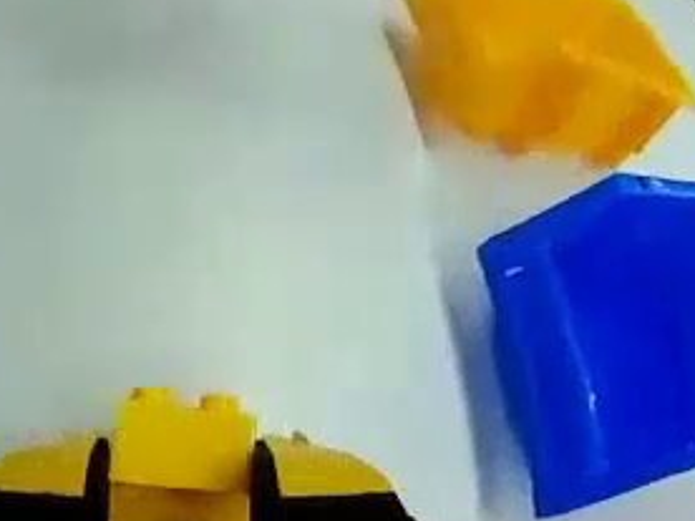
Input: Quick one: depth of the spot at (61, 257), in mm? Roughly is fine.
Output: Roughly 177 millimetres.
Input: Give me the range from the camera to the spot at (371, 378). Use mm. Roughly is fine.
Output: Roughly 202 millimetres.
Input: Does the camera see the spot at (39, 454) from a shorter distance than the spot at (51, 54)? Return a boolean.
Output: true
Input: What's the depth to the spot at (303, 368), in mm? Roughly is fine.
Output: 194 millimetres.
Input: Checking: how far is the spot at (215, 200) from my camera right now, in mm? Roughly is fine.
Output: Depth: 215 millimetres.
